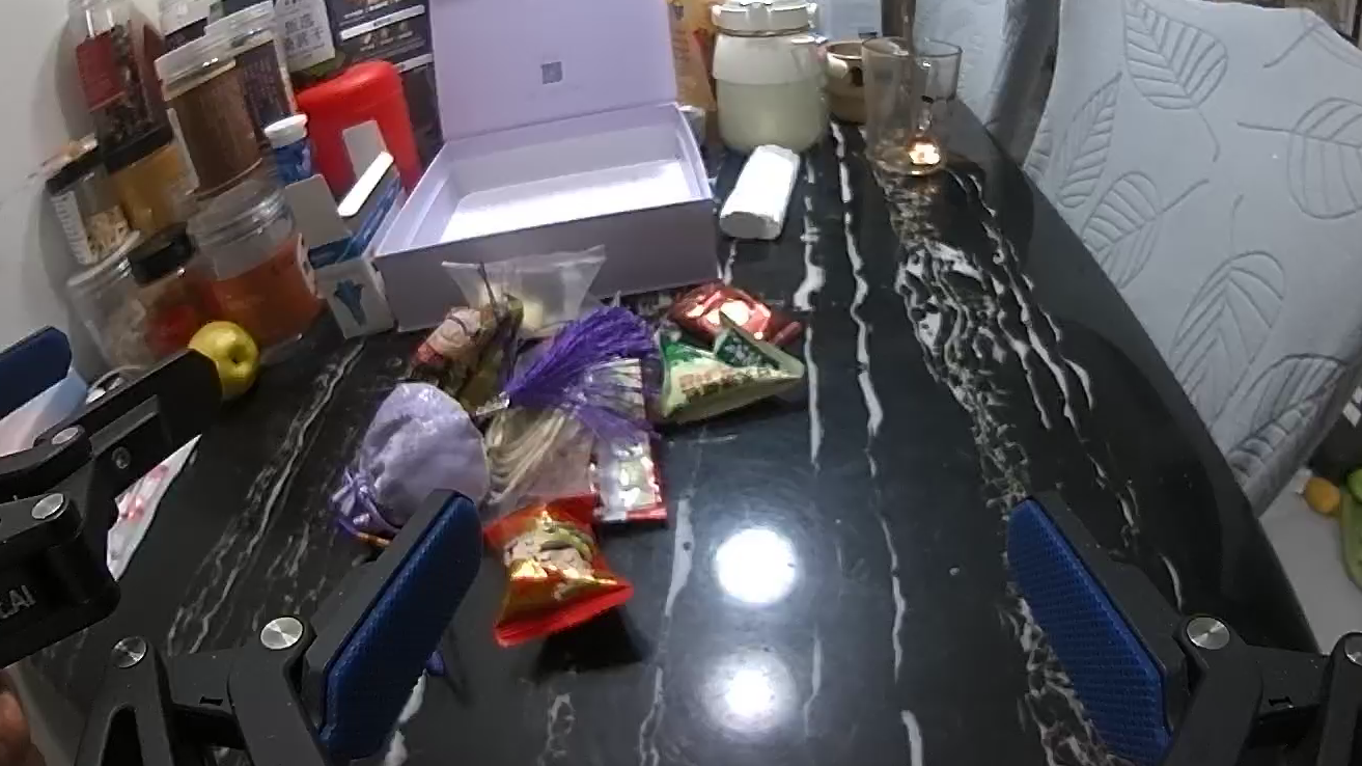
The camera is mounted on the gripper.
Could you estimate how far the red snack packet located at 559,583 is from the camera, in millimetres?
200mm.
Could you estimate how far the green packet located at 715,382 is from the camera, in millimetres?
303mm.
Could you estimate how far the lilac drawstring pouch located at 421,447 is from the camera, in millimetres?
242mm.
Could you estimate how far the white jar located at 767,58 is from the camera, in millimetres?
514mm.
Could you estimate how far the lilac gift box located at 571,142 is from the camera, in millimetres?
557mm.
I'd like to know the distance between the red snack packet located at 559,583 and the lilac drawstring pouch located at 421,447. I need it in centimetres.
9.2cm.
